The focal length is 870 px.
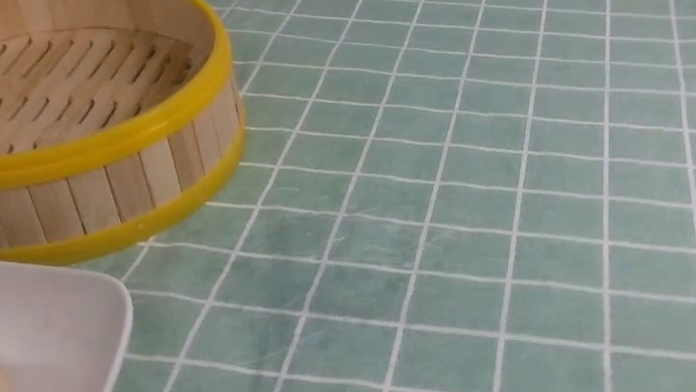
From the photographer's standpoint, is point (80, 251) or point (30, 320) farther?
point (80, 251)

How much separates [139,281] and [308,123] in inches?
6.63

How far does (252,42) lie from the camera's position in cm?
66.5

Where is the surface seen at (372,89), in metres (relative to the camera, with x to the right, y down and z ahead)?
(0.017, -0.072, 0.598)

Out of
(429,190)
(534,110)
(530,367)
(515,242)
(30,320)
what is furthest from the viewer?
(534,110)

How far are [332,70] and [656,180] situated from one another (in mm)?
242

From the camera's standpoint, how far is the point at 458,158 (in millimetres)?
526

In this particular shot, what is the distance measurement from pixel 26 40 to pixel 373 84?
0.235m

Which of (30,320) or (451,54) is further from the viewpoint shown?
(451,54)

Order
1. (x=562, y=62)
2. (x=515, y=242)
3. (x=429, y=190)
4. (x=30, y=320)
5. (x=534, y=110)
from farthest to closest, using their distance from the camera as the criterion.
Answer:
(x=562, y=62) > (x=534, y=110) > (x=429, y=190) > (x=515, y=242) > (x=30, y=320)

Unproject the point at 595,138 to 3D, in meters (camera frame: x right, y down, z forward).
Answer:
(0.153, -0.035, 0.533)

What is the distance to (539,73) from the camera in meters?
0.603

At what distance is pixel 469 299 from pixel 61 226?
0.691ft

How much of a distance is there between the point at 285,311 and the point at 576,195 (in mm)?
180

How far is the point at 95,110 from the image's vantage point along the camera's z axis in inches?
21.29

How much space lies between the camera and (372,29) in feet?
2.209

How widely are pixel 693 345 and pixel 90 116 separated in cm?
36.2

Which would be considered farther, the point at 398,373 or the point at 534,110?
the point at 534,110

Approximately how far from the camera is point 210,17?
1.806ft

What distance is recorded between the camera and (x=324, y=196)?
0.503m

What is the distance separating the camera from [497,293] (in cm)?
42.7

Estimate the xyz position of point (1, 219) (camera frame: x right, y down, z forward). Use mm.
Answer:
(-172, 12, 448)

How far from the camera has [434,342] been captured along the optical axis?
0.403 m
